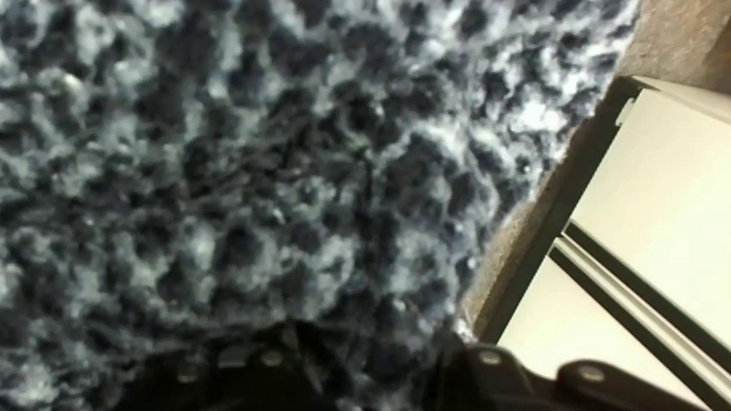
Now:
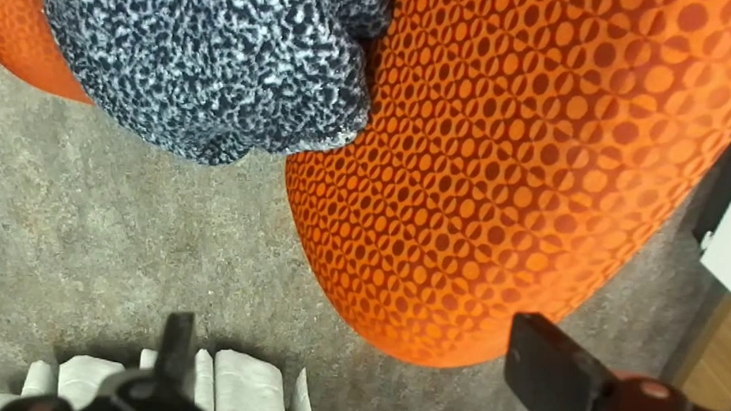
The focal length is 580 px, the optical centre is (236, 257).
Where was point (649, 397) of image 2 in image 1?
on the gripper
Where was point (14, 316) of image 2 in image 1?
out of view
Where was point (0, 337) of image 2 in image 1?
out of view
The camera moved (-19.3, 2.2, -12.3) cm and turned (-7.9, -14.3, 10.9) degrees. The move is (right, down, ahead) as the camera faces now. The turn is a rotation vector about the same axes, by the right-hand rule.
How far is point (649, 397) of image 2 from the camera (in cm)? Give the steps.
Match in image 1: it moves with the camera, so can't triangulate
Depth ≈ 11.3 cm
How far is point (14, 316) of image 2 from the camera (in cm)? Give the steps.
Match in image 1: out of view, so can't triangulate
Depth ≈ 178.0 cm
